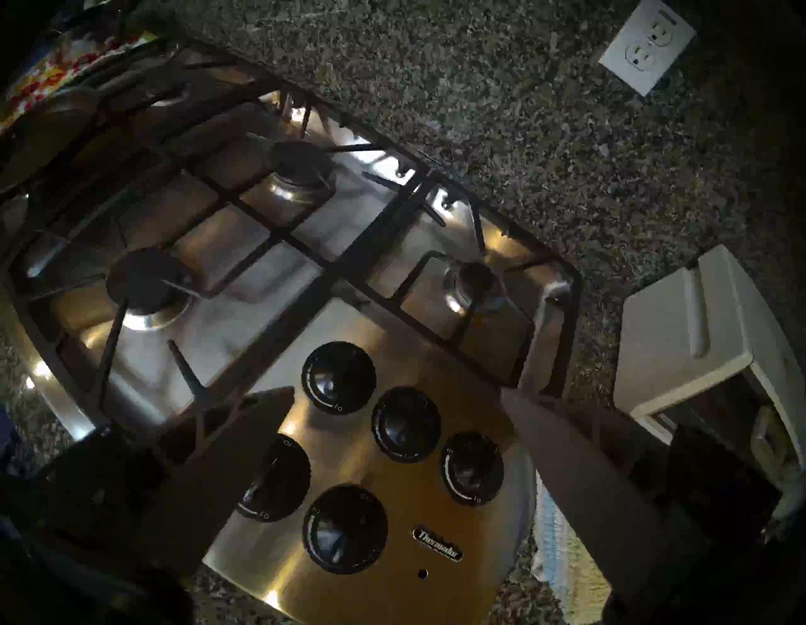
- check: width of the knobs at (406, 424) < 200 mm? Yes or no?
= yes
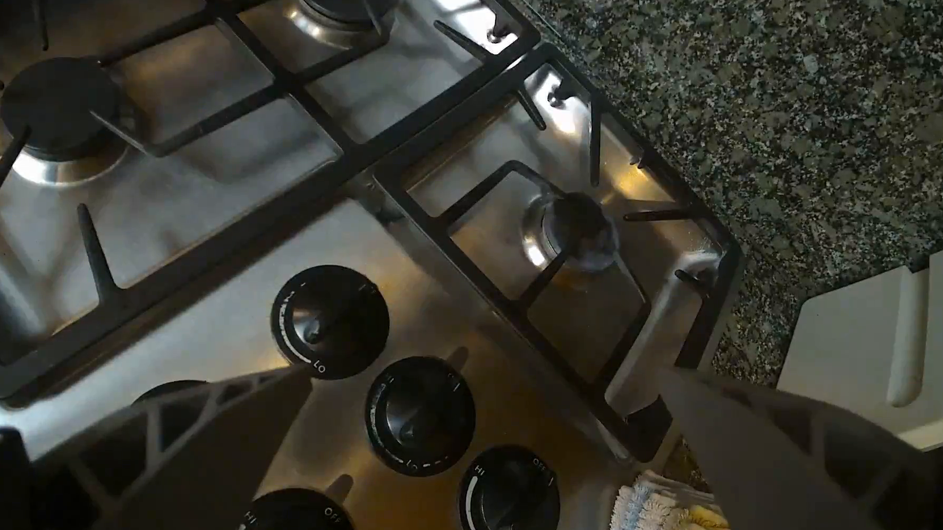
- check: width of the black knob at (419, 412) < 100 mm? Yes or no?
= yes
